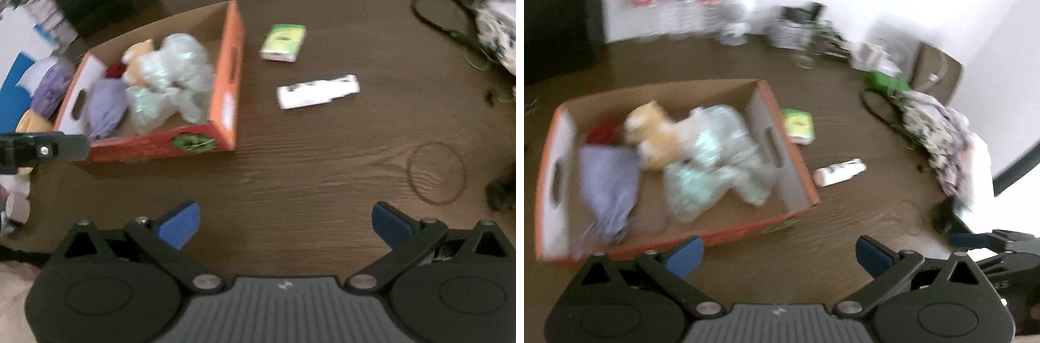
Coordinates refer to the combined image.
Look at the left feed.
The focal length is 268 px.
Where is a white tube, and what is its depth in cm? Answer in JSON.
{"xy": [316, 91], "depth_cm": 31.6}
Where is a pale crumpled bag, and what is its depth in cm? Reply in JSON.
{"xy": [175, 75], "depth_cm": 33.8}
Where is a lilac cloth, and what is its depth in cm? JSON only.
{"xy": [108, 107], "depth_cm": 37.9}
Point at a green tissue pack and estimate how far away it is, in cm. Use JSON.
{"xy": [282, 41], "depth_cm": 37.2}
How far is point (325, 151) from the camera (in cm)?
30.8
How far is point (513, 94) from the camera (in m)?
0.287
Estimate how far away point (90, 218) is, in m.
0.324
